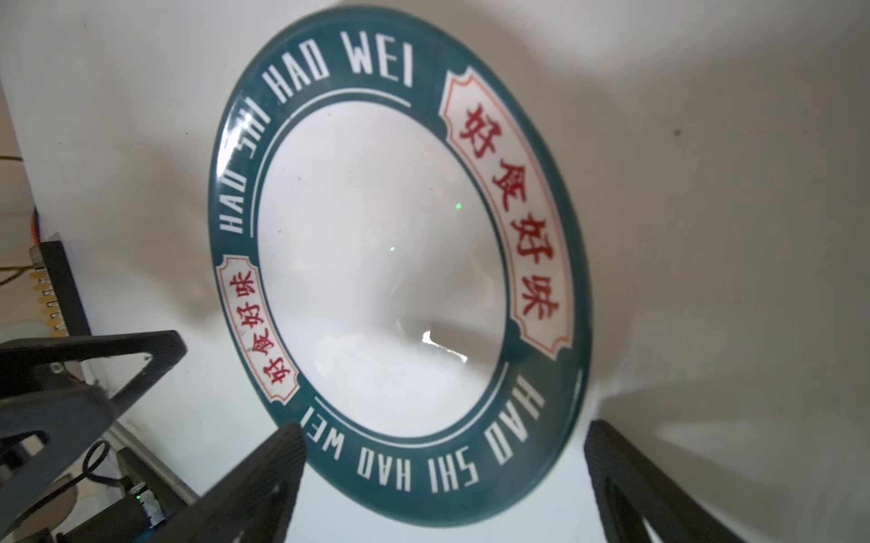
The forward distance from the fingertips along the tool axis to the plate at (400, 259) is 45 millimeters.
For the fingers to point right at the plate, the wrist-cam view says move up.
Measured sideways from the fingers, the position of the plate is 16 millimeters left.
